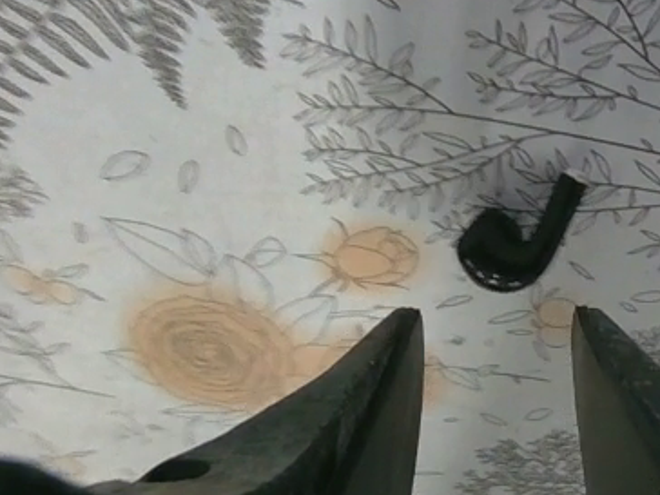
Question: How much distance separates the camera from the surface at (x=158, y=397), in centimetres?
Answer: Approximately 22.7 cm.

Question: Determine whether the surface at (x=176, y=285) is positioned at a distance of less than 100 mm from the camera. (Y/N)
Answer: N.

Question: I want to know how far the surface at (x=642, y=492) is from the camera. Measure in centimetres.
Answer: Approximately 7.2 cm.

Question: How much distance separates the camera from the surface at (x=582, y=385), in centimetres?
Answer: Approximately 12.6 cm.

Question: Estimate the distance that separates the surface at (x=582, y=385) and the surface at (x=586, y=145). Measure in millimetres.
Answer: Approximately 49 mm.

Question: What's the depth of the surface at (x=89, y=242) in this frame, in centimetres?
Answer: Approximately 19.3 cm.

